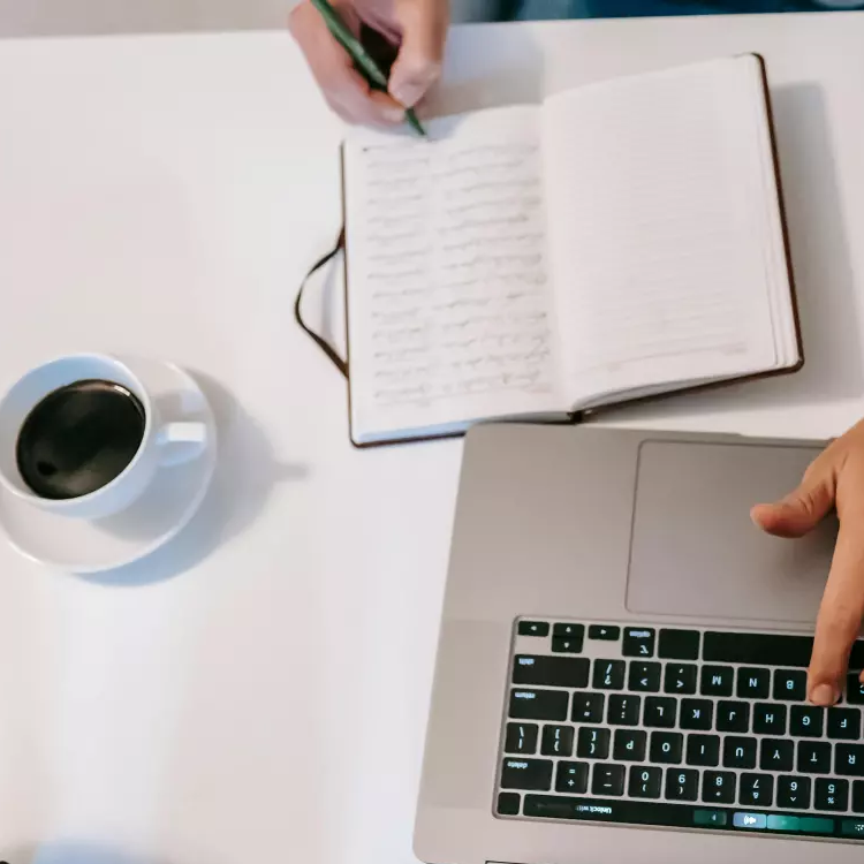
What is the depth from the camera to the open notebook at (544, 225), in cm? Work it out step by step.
Edges: (344, 291), (781, 210)
Physical size parallel to the image plane ≈ 29.2 cm
Size in pixels = sqrt((781 - 344)^2 + (291 - 210)^2) = 444 px
Focal length ≈ 1050 px
Distance from the camera = focal length * physical size / size in pixels = 1050 * 29.2 / 444 = 69.1 cm
